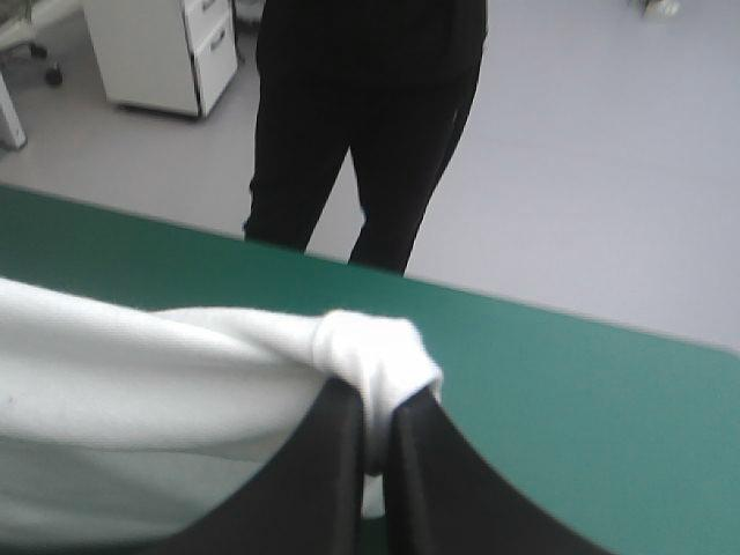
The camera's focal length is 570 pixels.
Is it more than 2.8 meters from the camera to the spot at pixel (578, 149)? No.
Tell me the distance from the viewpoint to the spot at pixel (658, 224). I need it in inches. 77.0 inches.
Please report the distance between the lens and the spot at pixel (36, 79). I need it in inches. 100.6 inches.
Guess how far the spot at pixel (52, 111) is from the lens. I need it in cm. 238.8 centimeters.
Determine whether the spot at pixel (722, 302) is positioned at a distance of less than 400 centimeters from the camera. Yes.
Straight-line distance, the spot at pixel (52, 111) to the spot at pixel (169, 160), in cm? 64.5 centimeters.
